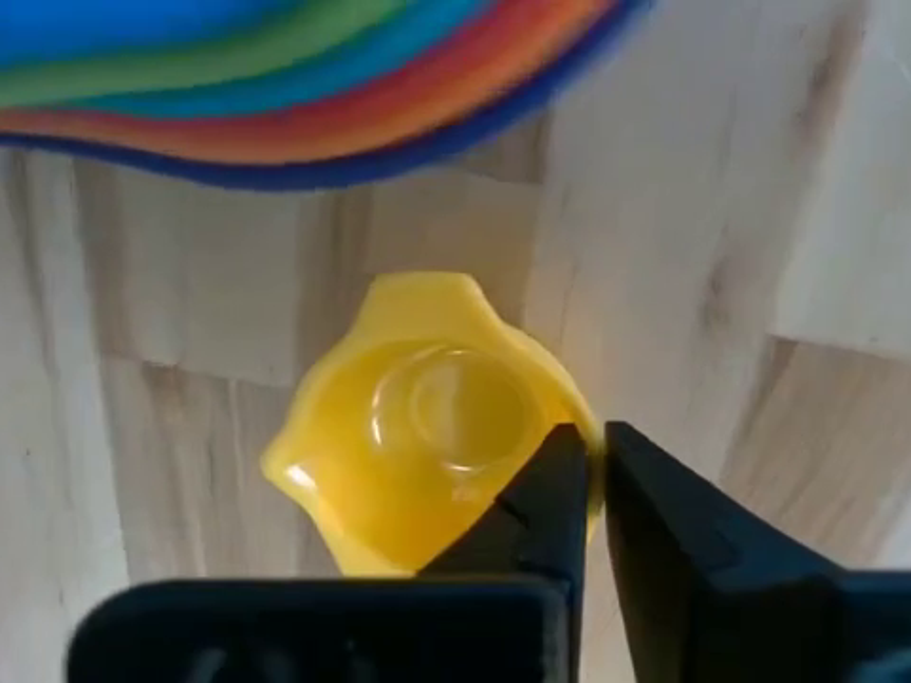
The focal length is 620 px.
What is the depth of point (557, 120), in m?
0.101
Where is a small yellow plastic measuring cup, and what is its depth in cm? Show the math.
Location: (433, 401)
Opposite edges: (308, 512), (527, 336)
Span in pixels = √((527 − 308)² + (512 − 336)²) = 281 px
Real span ≈ 5.2 cm
Depth = focal length × real span / span in pixels = 620 × 5.2 / 281 = 11.5 cm
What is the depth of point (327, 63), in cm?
10.1
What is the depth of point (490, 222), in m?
0.109
